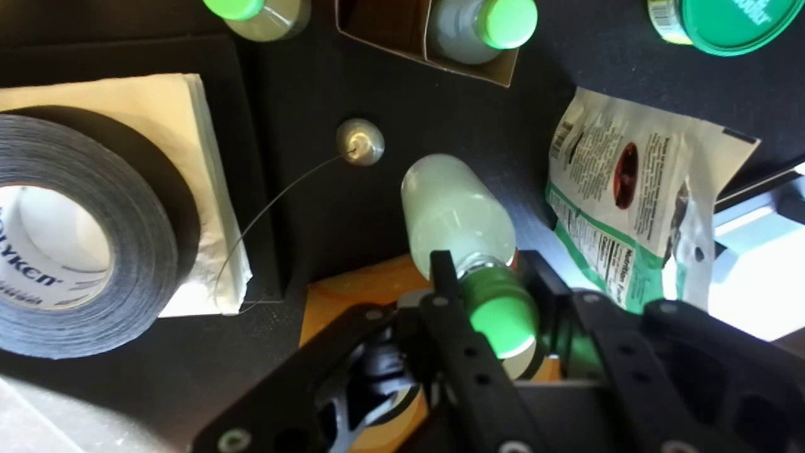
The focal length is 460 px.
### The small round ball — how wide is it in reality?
Approximately 38 millimeters

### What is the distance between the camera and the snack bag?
Approximately 305 millimeters

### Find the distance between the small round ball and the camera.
Approximately 378 millimeters

